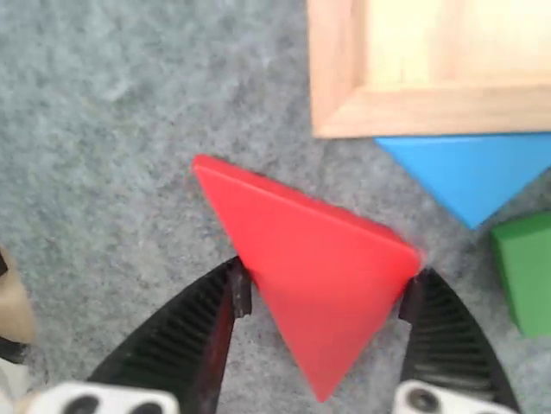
Let me know the depth of the point at column 89, row 35. Roughly is fine. Spell it out. four inches
Relative to the camera, is the point at column 94, row 230 nearer than the point at column 197, row 43? True or false? false
Can you tell me whether the point at column 320, row 382 or the point at column 171, row 63 is closer to the camera? the point at column 171, row 63
In terms of depth, which comes first from the camera: the point at column 213, row 77 or the point at column 78, row 308? the point at column 213, row 77
Could you work out the distance between the point at column 94, row 230 and the point at column 197, row 43? Roughly is fine. Spell it out. three inches
How far is the point at column 78, row 308 to the point at column 320, row 382? Roughly is fine. Spell it out. four inches
